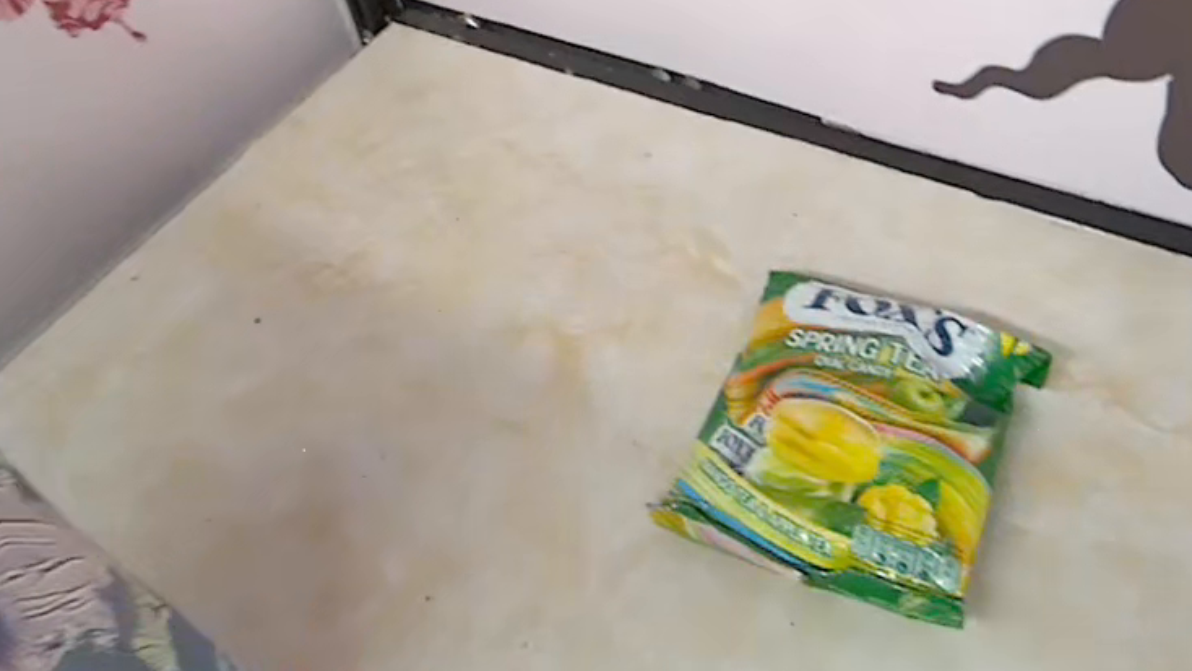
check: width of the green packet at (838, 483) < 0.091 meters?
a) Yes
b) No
b
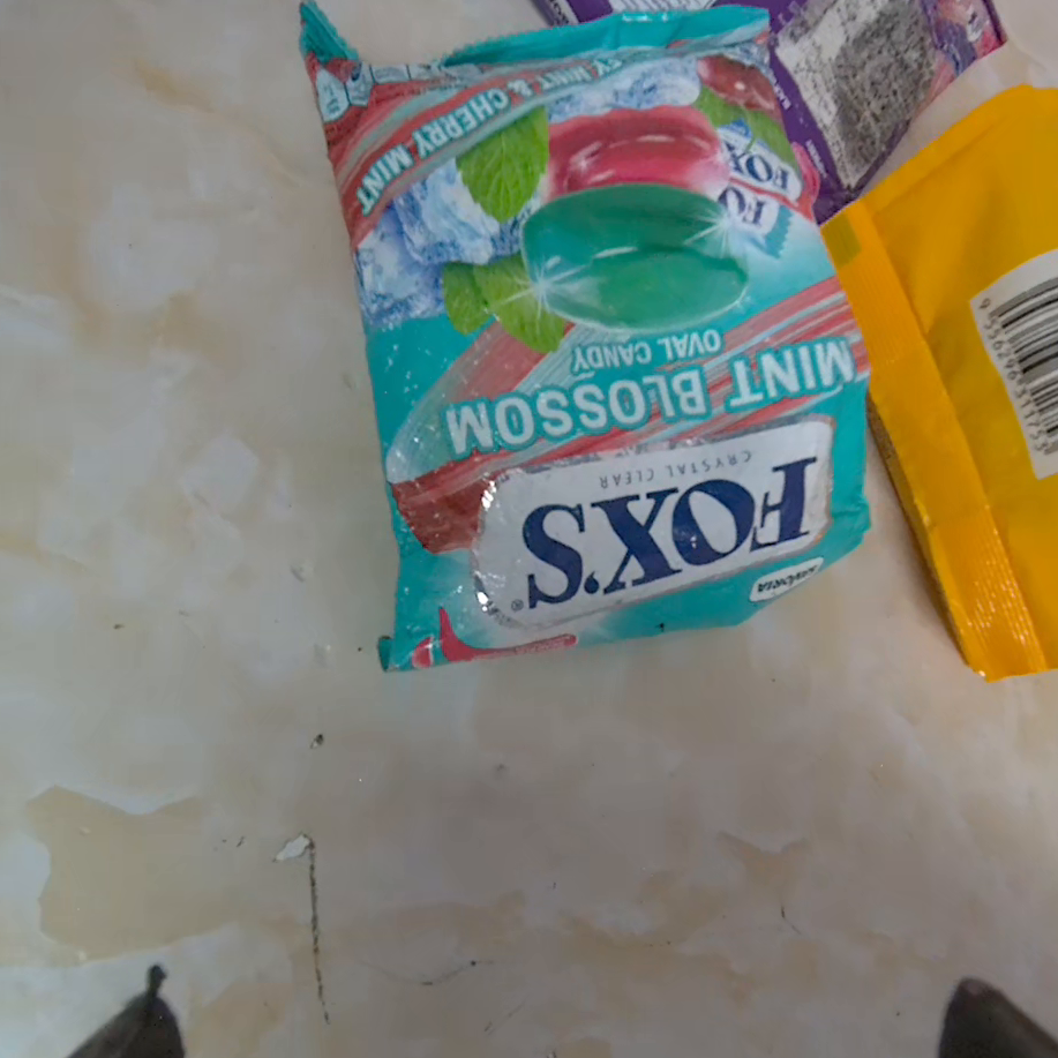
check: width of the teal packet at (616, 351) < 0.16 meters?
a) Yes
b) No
a
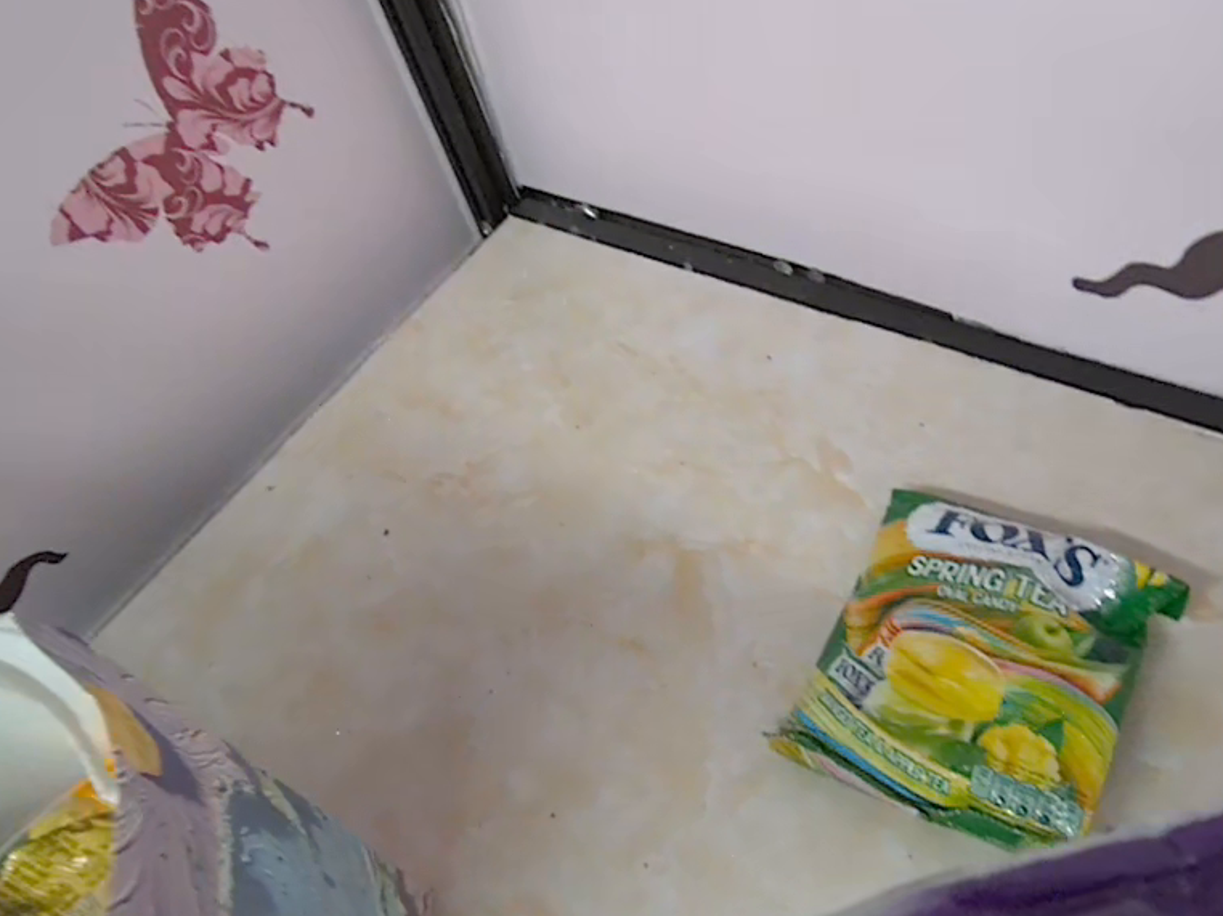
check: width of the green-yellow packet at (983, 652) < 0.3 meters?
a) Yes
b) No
a
